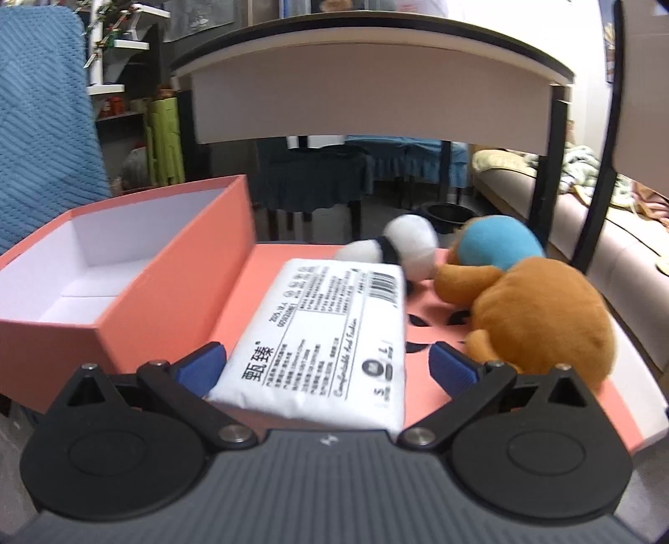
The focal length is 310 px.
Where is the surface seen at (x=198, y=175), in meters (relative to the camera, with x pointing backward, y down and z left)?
(-0.589, -0.196, 0.266)

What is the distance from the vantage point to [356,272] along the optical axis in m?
0.167

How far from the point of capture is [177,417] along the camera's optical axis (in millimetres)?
62

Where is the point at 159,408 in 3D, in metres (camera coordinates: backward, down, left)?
(-0.069, 0.037, 0.044)

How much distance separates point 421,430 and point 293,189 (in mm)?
1156

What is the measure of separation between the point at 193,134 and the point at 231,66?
0.528 feet

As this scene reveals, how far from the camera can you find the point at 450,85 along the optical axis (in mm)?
403

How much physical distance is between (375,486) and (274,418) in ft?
0.217

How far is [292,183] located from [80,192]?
832mm

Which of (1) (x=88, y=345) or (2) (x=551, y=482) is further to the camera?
(1) (x=88, y=345)

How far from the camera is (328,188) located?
1.126m

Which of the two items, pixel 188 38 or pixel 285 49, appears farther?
pixel 188 38

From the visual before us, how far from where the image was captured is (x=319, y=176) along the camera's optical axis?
3.646 ft

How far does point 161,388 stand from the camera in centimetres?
7.0

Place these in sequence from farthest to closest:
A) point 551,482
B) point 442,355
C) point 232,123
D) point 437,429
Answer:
point 232,123, point 442,355, point 437,429, point 551,482

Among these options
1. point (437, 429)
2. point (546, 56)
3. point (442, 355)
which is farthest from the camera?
point (546, 56)

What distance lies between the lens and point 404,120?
18.08 inches

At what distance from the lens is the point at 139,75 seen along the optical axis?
161.1 centimetres

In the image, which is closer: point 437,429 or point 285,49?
point 437,429

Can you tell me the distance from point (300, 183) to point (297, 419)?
3.631 feet

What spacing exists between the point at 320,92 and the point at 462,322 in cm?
41.7

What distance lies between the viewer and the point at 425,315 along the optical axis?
24.4 cm

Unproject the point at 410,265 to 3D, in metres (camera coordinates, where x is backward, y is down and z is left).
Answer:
(-0.237, -0.004, -0.065)
